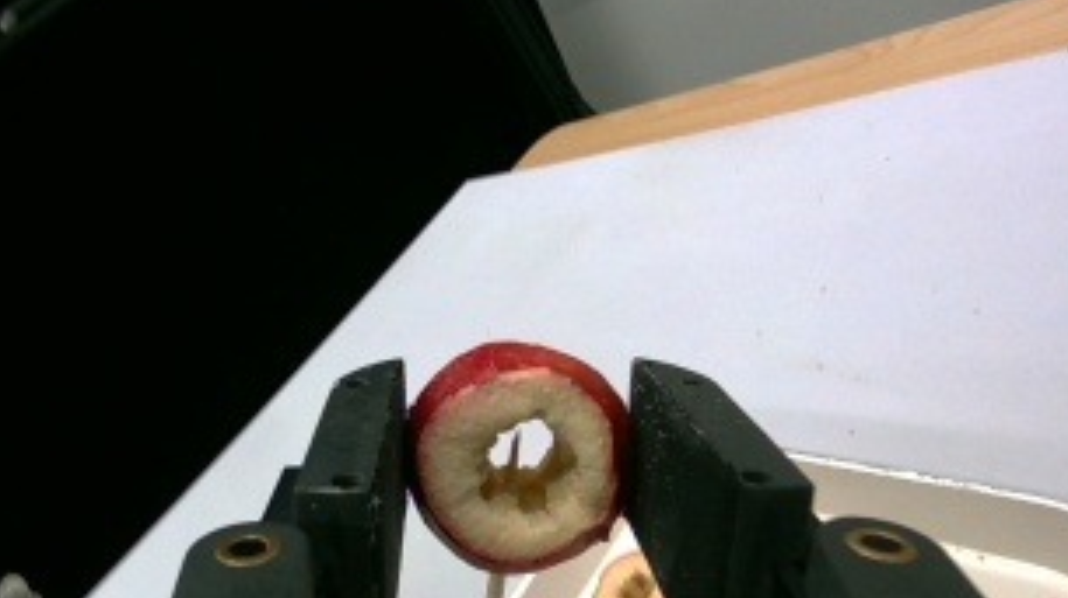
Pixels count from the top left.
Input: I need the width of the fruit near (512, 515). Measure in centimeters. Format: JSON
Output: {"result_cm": 2.3}
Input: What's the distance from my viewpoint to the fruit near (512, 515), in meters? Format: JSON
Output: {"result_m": 0.082}
